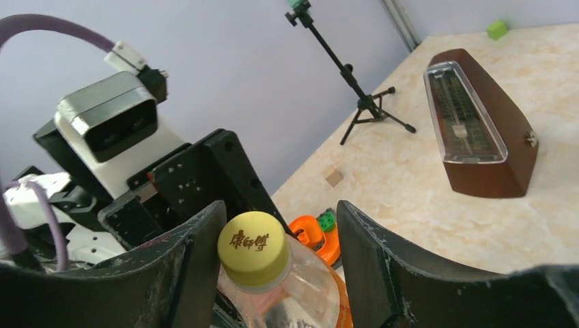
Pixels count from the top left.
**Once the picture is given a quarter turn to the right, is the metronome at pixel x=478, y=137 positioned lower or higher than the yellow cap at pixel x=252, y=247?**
Lower

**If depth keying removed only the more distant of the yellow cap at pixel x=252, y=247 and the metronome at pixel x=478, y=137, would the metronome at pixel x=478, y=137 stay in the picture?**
No

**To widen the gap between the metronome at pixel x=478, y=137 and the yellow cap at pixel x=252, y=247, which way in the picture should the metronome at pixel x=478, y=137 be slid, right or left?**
Right

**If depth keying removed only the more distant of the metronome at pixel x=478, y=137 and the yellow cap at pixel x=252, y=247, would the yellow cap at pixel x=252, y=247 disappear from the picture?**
No

